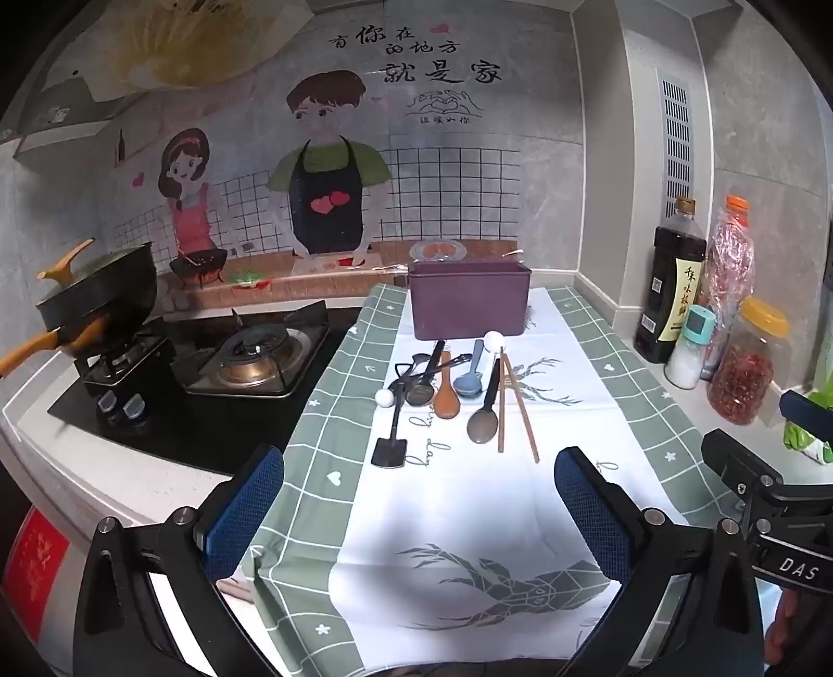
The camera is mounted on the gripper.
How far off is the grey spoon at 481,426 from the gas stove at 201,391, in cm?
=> 40.0 cm
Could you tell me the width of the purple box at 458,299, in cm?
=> 18.1 cm
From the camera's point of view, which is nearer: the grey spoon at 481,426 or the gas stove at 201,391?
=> the grey spoon
